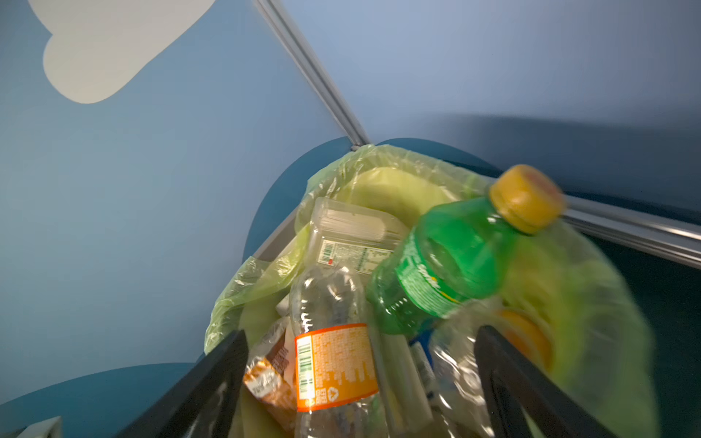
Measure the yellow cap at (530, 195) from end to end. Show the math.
Real span ≈ 2.9 cm
Edge pixels: (506, 220), (548, 178)
Apparent span = √((548 - 506)² + (220 - 178)²) = 59 px
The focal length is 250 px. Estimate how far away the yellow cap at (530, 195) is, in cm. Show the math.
Distance = focal length × real span / apparent span = 250 × 2.9 / 59 = 12.3 cm
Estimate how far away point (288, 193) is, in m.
0.602
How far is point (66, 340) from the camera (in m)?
0.452
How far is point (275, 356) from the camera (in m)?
0.191
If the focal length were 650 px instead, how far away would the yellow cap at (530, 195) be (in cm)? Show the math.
Distance = focal length × real span / apparent span = 650 × 2.9 / 59 = 31.9 cm
